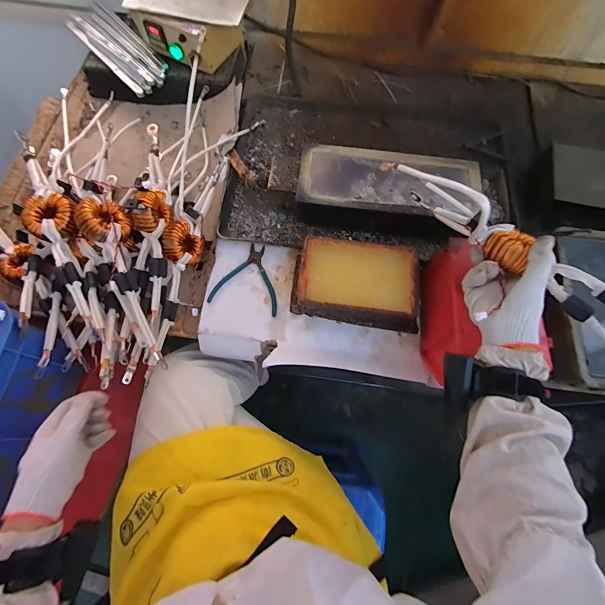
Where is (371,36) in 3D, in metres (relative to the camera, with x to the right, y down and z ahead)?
(0.180, -0.693, 0.840)

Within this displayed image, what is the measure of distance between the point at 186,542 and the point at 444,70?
3.825 feet

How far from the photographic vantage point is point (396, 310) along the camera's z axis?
52.5cm

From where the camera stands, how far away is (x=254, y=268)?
2.038 feet

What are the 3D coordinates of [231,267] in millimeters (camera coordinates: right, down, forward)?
(-137, -68, 621)

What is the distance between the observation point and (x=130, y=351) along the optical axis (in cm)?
55.9

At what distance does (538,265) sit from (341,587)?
0.39 metres

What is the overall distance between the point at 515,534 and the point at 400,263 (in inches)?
15.58

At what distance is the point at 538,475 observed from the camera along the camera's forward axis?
30.7 cm

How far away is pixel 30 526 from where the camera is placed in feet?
1.14

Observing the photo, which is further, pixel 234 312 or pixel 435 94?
pixel 435 94

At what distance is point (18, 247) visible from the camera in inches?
24.43

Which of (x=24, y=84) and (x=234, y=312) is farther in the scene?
(x=24, y=84)

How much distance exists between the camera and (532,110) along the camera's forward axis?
79.4 centimetres

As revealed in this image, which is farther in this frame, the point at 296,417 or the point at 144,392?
the point at 296,417

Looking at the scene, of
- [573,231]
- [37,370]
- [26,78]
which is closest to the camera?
[37,370]

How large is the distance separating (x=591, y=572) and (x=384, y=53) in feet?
3.48

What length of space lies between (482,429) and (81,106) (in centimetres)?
106.6

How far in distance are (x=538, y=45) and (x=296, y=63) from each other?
2.014 ft

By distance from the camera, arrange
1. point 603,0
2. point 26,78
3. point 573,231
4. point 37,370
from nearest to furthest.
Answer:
point 37,370 < point 573,231 < point 603,0 < point 26,78

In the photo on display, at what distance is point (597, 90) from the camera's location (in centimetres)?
86.4

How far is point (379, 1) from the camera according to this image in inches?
30.42

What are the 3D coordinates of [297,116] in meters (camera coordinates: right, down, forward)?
(-0.011, -0.449, 0.777)
